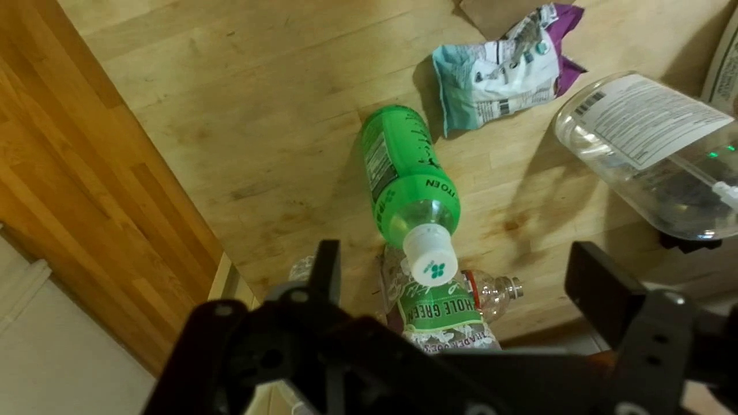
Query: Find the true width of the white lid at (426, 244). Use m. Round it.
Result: 0.03 m.
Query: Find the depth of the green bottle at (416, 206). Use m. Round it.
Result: 0.29 m.
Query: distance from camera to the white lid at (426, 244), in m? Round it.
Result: 0.26 m.
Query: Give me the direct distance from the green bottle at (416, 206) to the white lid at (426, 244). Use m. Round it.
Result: 0.03 m.
